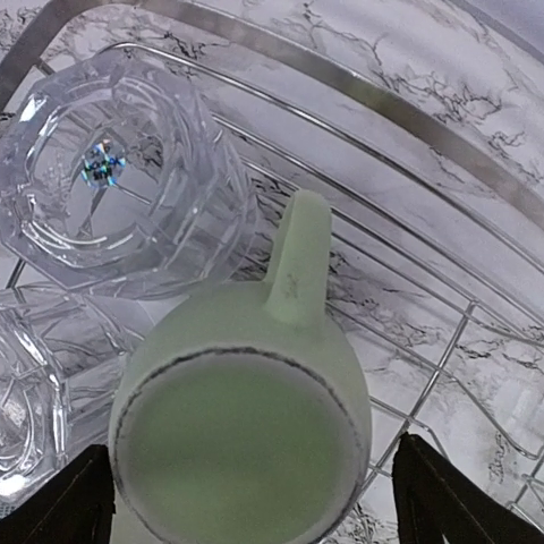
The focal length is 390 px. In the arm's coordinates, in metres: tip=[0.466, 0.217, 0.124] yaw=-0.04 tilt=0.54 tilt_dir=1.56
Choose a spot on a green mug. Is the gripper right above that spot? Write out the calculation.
Green mug: pixel (240, 425)
Going straight down, the gripper lands at: (254, 464)
Gap right in the picture ≈ -0.004 m
Gap up in the picture ≈ 0.017 m
Picture right, in the arm's axes = (cos(yaw), sin(yaw)) = (cos(-0.04), sin(-0.04)) = (0.999, -0.040)
Picture up, in the arm's axes = (-sin(yaw), cos(yaw)) = (0.040, 0.999)
Move = gap right × picture right + gap up × picture up = -0.004 × (0.999, -0.040) + 0.017 × (0.040, 0.999) = (-0.003, 0.017) m
New position = tip + move = (0.466, 0.217) + (-0.003, 0.017) = (0.463, 0.234) m
Distance to move = √((-0.003)² + 0.017²) = 0.017 m
Lined up (within 0.02 m)? 0.017 < 0.02, so yes
